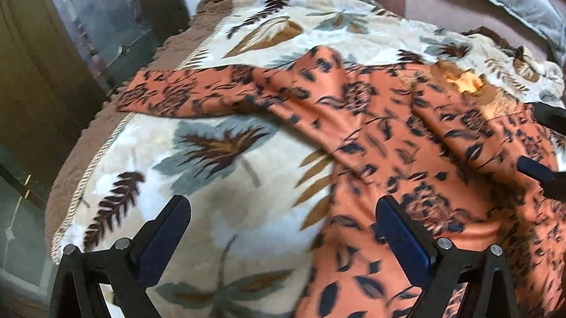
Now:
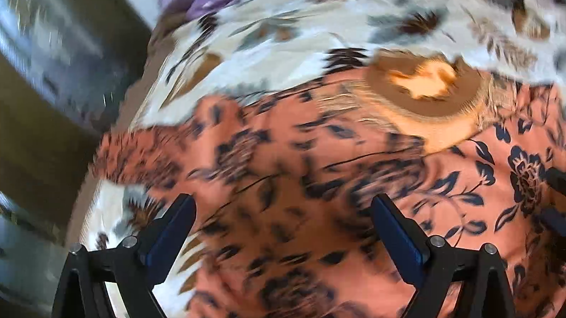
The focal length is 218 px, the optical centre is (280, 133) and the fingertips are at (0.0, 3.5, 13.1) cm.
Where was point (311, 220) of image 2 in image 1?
[422, 149]
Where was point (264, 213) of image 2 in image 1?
[387, 142]
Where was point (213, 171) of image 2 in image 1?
[340, 102]
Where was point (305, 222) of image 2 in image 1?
[418, 151]
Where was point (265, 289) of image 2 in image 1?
[403, 203]
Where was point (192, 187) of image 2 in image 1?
[322, 110]
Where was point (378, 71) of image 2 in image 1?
[439, 70]
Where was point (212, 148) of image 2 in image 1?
[338, 85]
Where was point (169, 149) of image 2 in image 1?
[282, 78]
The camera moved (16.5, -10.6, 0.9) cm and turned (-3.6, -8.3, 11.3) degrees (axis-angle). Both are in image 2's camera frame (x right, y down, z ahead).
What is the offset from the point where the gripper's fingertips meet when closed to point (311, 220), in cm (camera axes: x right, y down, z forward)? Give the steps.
Match in image 1: (422, 149)
Lens distortion: too large to triangulate
Depth ≈ 17.9 cm
Right of the camera ≈ 2.7 cm
Down from the camera ≈ 7.6 cm
From the fingertips = (right, down, depth) - fingertips = (2.7, 7.6, 17.9) - (0.0, 3.5, 13.1) = (2.7, 4.1, 4.8) cm
Between the fingers? no
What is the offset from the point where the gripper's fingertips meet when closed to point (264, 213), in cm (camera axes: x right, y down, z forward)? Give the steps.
Match in image 1: (387, 142)
Lens distortion: too large to triangulate
Depth ≈ 19.6 cm
Right of the camera ≈ -1.6 cm
Down from the camera ≈ 7.5 cm
From the fingertips = (right, down, depth) - fingertips = (-1.6, 7.5, 19.6) - (0.0, 3.5, 13.1) = (-1.6, 4.0, 6.5) cm
Between the fingers? no
